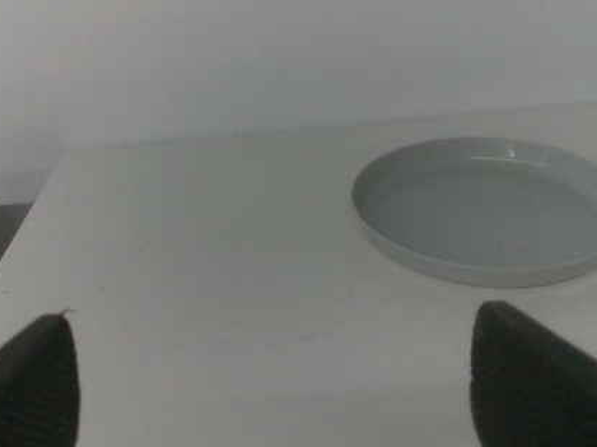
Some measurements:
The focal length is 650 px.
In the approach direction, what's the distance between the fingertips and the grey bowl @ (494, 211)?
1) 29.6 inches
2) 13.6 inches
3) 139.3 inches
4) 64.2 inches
2

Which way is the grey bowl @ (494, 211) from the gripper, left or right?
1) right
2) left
1

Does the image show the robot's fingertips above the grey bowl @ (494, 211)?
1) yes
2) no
2

